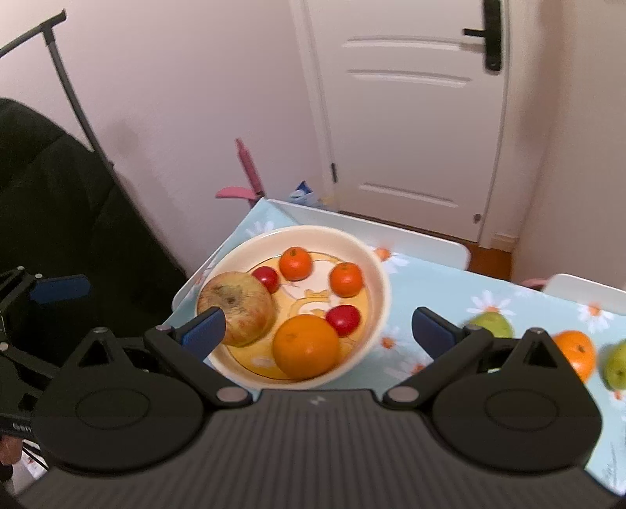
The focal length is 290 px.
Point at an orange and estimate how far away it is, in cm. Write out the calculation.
Location: (305, 347)
Opposite edges: (272, 346), (339, 346)
Span in pixels = 339 - 272 = 67 px
True span ~ 5.6 cm
Distance from the camera = focal length * true span / span in pixels = 290 * 5.6 / 67 = 24.2 cm
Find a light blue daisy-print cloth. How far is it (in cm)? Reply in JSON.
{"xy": [457, 294], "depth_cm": 28.5}
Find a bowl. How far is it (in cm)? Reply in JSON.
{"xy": [322, 241], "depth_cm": 34.6}
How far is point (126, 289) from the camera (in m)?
0.486
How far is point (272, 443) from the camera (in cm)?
4.2
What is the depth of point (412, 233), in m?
0.312
